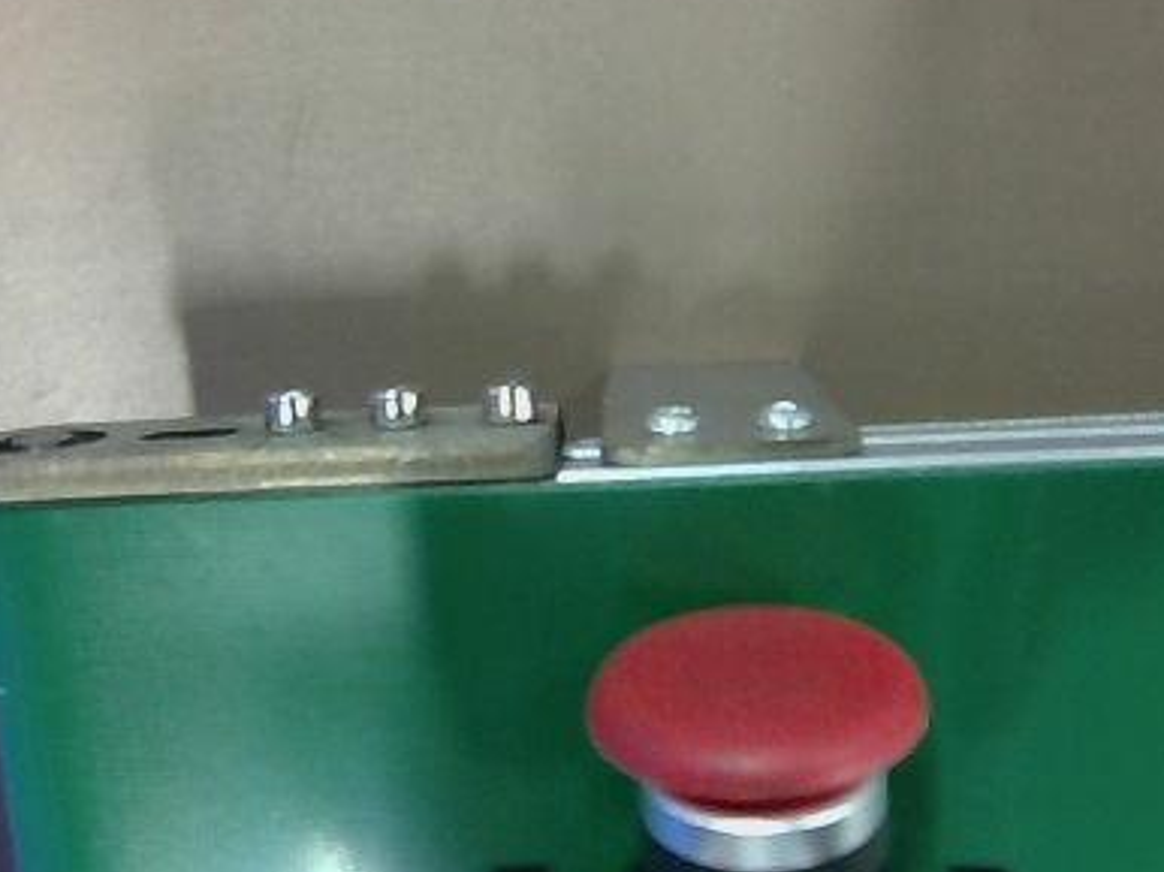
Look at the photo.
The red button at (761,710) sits 17.7 cm from the camera.
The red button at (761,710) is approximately 4.3 cm in width.
